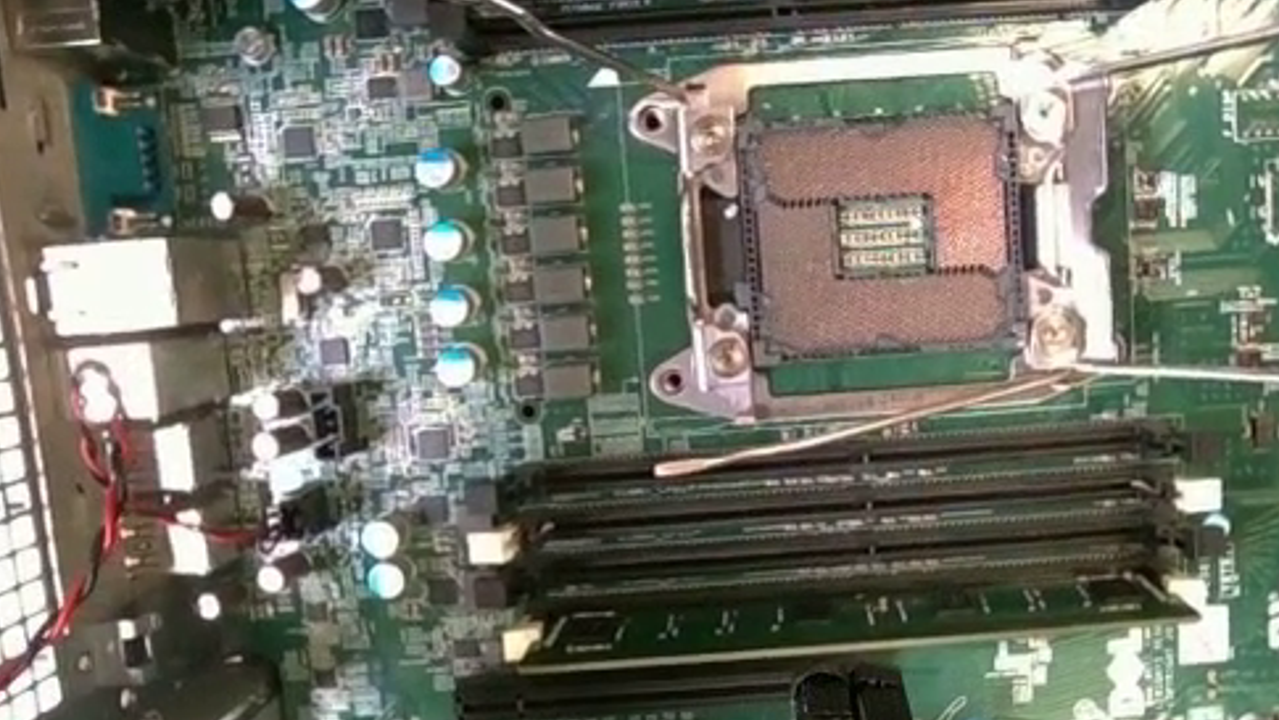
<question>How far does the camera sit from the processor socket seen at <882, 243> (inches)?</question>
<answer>The range from the camera to the processor socket seen at <882, 243> is 8.7 inches.</answer>
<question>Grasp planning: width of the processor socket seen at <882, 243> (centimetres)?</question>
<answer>The physical width of the processor socket seen at <882, 243> comes out to 5.7 centimetres.</answer>
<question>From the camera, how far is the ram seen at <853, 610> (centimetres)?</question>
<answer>From the viewpoint of this photo, the ram seen at <853, 610> is 21.9 centimetres away.</answer>
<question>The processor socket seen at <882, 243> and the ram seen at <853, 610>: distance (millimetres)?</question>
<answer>The processor socket seen at <882, 243> and the ram seen at <853, 610> sit about 78 millimetres from each other.</answer>
